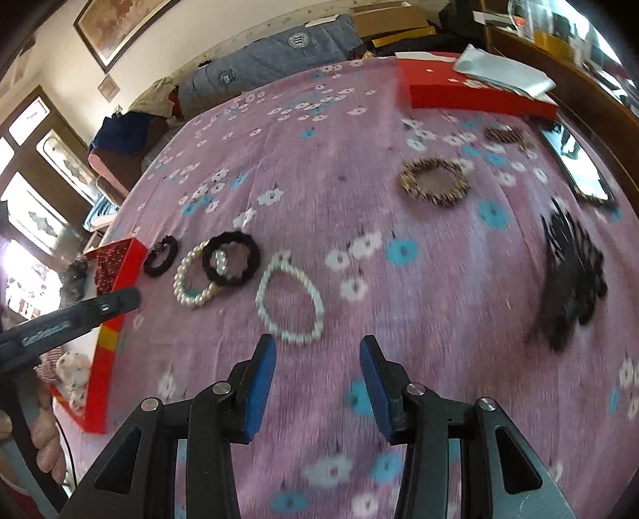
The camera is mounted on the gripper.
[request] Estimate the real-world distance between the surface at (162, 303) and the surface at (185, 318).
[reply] 4.7 cm
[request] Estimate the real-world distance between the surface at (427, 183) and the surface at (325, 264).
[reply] 11.3 cm
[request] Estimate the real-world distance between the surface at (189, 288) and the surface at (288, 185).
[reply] 14.5 cm
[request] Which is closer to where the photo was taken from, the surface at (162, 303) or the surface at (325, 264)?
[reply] the surface at (325, 264)
